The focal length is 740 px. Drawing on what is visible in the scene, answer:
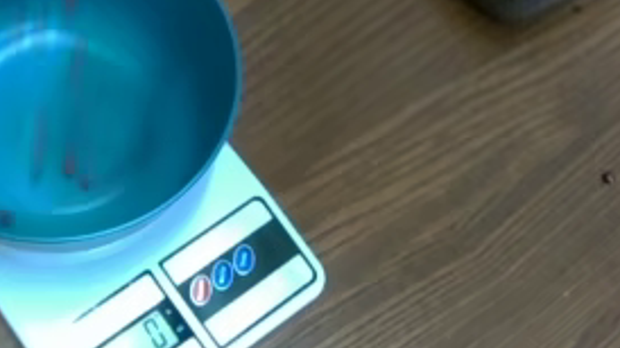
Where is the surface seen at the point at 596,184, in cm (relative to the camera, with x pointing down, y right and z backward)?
(0.8, 16.7, -48.4)

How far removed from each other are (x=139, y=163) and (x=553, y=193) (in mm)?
250

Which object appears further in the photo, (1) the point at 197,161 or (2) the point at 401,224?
(2) the point at 401,224

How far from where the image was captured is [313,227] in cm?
42.5

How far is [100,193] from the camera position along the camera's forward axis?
365 mm

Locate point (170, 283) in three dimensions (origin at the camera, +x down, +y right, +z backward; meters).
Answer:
(0.056, -0.071, -0.370)

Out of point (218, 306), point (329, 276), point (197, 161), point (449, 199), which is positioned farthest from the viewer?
point (449, 199)

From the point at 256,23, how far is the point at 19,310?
233 millimetres

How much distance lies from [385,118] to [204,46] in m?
0.145

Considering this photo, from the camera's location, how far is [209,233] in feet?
1.264

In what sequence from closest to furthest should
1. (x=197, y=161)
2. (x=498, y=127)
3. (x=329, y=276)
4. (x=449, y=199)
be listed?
(x=197, y=161) → (x=329, y=276) → (x=449, y=199) → (x=498, y=127)

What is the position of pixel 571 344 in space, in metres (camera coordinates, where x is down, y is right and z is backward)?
(0.096, 0.142, -0.435)

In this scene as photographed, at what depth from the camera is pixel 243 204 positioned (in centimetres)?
39.7

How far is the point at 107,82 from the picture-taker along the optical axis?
1.264 ft

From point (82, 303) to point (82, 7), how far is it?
15.6cm

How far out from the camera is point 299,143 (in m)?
0.445

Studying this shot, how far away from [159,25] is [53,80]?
0.063 meters

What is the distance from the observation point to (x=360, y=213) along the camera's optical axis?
43.6 cm

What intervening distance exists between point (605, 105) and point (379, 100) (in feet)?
0.477

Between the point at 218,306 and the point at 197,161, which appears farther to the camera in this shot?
the point at 218,306

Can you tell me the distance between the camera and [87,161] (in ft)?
1.209

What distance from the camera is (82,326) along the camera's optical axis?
13.72 inches

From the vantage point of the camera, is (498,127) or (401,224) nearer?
(401,224)
